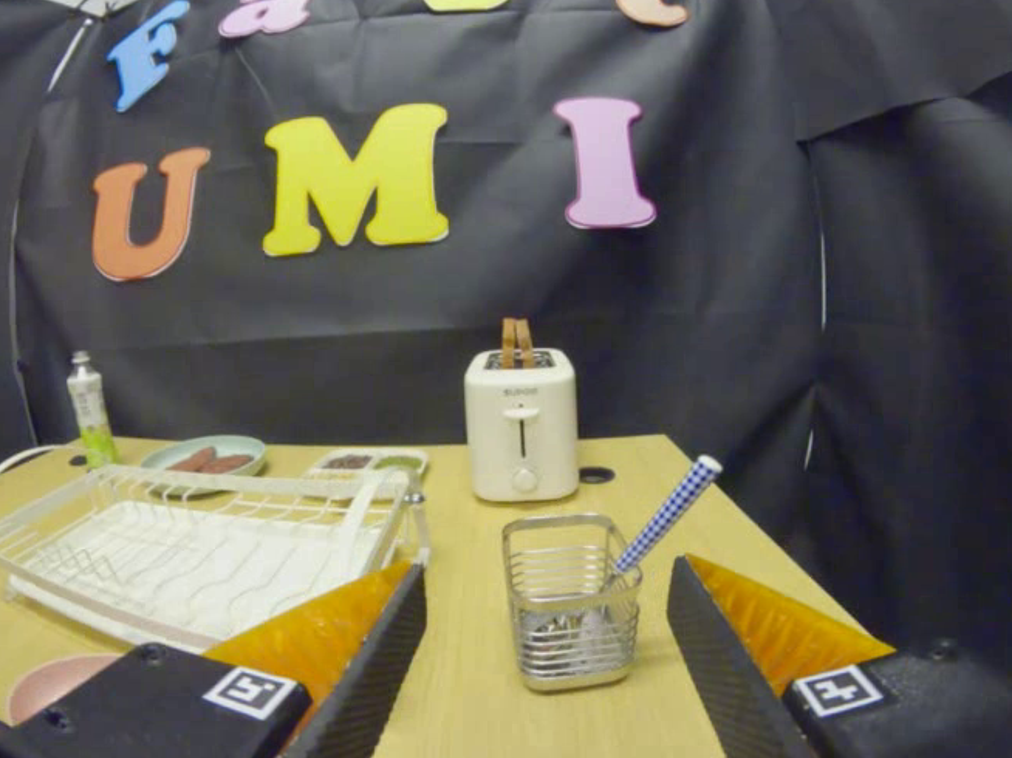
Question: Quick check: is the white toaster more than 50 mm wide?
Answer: yes

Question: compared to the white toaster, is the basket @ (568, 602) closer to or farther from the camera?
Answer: closer

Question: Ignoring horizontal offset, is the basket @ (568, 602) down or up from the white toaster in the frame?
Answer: down

